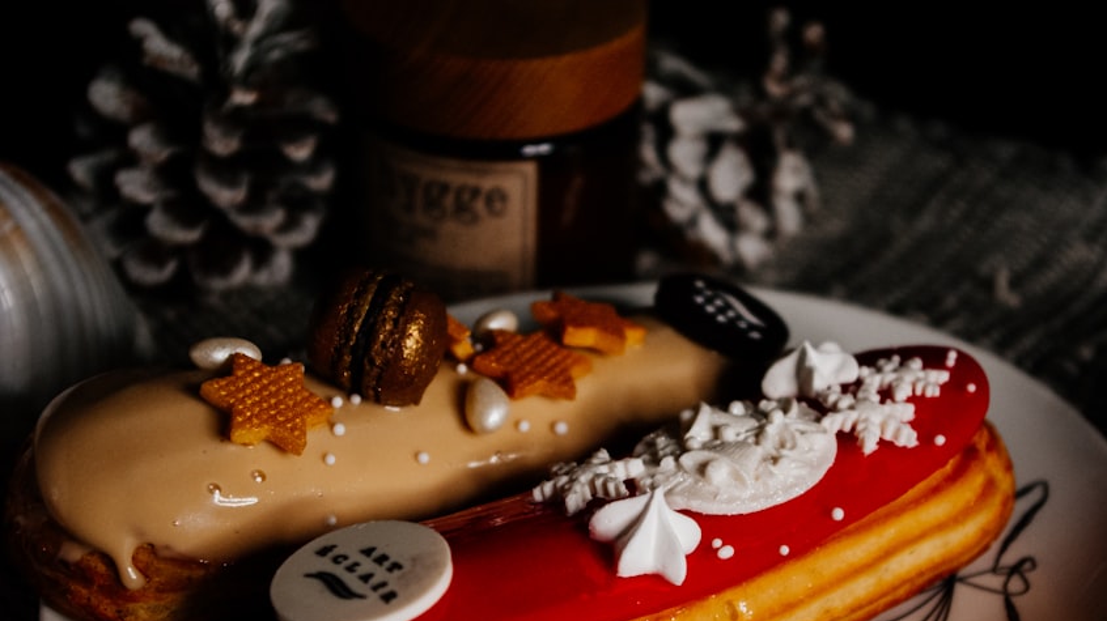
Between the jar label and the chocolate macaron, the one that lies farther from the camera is the jar label.
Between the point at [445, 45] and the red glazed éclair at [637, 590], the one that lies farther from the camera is the point at [445, 45].
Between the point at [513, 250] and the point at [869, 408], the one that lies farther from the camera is the point at [513, 250].
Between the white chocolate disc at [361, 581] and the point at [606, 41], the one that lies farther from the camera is the point at [606, 41].
